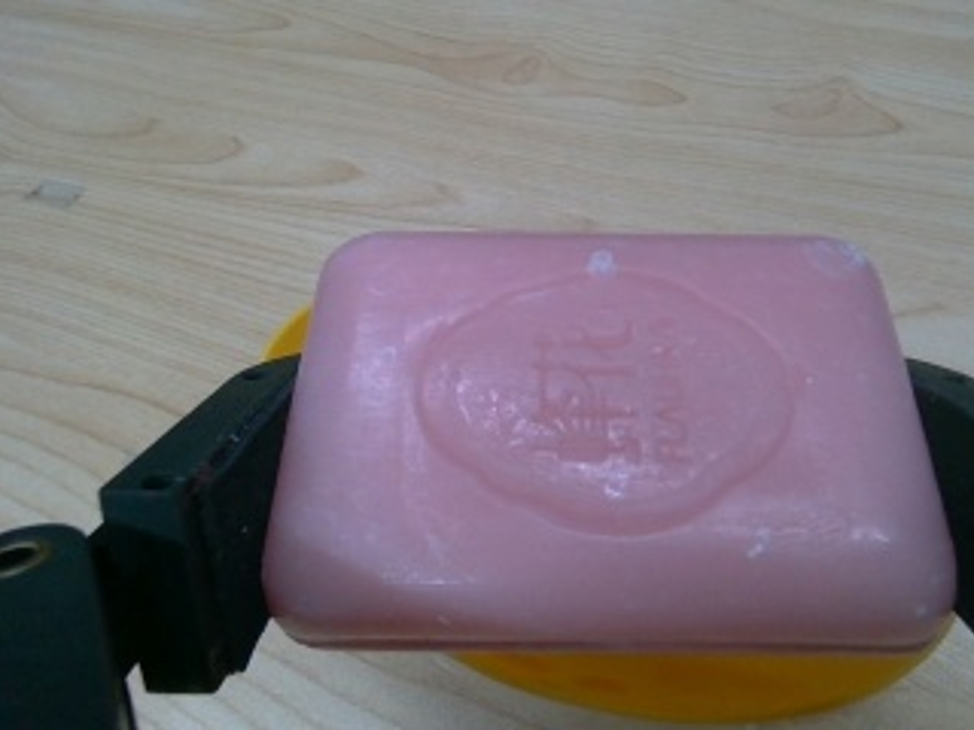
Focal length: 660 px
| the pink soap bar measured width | 4.9cm. |
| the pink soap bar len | 7.3cm. |
